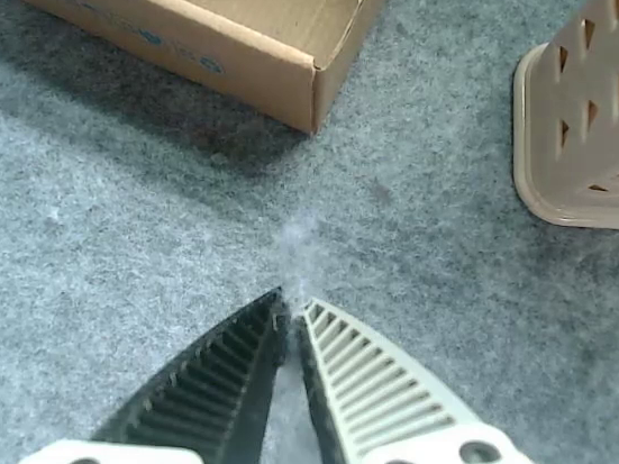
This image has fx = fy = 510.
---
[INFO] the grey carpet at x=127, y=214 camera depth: 18.8 centimeters.
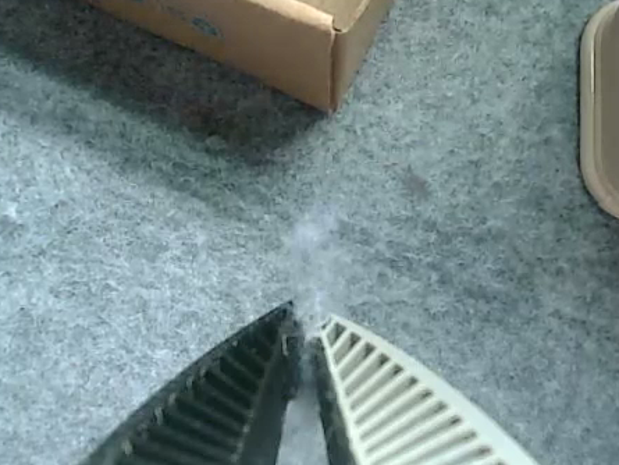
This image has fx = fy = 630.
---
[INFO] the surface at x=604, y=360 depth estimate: 17.8 centimeters.
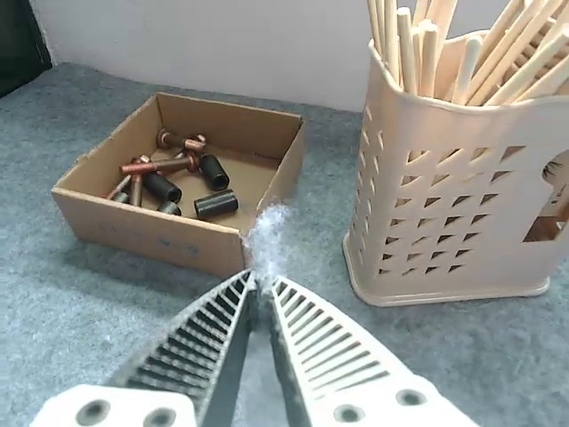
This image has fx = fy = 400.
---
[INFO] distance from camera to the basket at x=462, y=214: 22.3 centimeters.
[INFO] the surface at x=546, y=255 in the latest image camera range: 24.6 centimeters.
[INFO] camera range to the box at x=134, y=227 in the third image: 29.0 centimeters.
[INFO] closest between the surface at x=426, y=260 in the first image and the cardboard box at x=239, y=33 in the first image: The cardboard box at x=239, y=33 in the first image.
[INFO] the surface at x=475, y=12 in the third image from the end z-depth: 20.3 centimeters.
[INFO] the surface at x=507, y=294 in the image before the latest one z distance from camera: 18.2 centimeters.
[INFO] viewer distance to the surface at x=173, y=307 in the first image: 18.2 centimeters.
